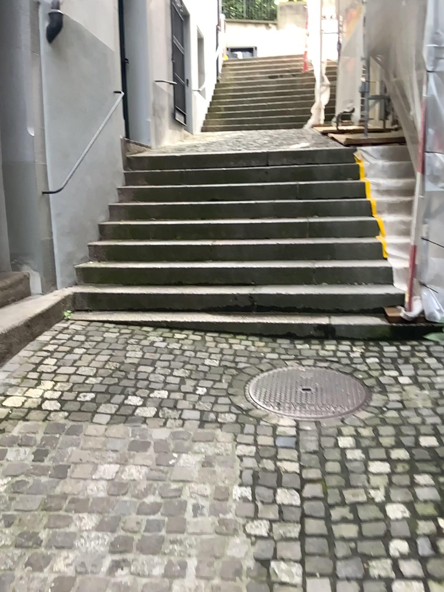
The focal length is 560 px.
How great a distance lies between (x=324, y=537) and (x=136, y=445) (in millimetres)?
1019

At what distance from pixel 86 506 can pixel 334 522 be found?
1002 mm

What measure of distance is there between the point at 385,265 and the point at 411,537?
2.94 m

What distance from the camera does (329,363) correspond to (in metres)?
3.70

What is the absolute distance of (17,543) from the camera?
6.95 feet

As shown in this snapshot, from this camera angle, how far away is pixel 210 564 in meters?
2.00

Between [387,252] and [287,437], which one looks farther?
[387,252]

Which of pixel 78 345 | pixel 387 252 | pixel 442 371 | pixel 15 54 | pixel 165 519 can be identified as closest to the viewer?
pixel 165 519

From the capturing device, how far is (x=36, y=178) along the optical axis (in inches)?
171

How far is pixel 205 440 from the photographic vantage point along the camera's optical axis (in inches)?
109

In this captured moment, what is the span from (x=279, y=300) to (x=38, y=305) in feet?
6.00

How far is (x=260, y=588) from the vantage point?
1896 millimetres

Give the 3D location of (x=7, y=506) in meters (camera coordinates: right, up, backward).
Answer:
(-0.88, -0.86, -2.32)

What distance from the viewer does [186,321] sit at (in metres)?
4.26

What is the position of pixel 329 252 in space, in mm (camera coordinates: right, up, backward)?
(945, 381, -4942)

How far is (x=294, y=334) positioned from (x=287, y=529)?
212 centimetres

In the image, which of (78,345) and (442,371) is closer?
(442,371)

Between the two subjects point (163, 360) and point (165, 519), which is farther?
point (163, 360)

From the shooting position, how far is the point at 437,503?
2242 millimetres

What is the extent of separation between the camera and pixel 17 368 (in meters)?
3.42

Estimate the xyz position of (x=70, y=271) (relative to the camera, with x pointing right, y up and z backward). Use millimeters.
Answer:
(-1345, 221, -4996)

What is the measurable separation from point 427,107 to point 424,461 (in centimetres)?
270

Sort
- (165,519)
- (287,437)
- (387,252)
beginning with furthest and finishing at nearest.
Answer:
(387,252) → (287,437) → (165,519)
